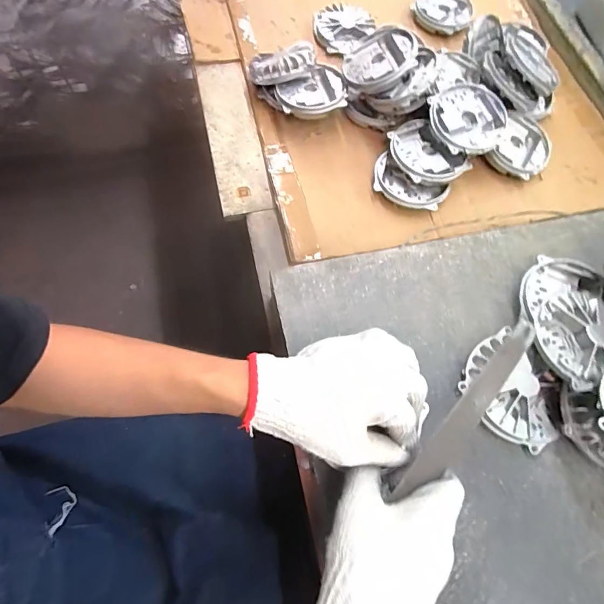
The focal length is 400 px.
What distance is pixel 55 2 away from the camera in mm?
1256

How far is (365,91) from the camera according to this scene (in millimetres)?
586

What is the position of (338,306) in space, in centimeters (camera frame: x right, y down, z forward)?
(4.0, 0.4, 44.2)

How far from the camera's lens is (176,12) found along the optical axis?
1232 millimetres

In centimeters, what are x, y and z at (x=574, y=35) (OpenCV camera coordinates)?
(49.7, -48.6, 72.8)

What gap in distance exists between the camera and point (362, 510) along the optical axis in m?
0.295

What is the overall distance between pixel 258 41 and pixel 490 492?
2.630ft

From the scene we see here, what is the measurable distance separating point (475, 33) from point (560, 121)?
0.208 m

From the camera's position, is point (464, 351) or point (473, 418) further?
point (464, 351)

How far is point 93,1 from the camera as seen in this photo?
4.064ft

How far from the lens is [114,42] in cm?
121.6

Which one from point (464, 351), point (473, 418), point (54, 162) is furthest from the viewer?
point (54, 162)

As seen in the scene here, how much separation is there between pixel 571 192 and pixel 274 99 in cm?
48.7

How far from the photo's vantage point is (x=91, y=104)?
130.6 centimetres

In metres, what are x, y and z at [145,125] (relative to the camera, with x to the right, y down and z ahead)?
(-0.540, -0.609, 1.373)

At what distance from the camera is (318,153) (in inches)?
23.98

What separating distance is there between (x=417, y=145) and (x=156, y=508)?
568 mm

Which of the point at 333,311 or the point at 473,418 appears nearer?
the point at 473,418

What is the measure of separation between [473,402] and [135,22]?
1406 mm

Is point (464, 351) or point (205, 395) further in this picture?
point (464, 351)

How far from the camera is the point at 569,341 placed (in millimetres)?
394

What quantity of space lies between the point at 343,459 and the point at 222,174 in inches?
17.74

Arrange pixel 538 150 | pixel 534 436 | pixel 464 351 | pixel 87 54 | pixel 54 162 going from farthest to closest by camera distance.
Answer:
pixel 54 162, pixel 87 54, pixel 538 150, pixel 464 351, pixel 534 436
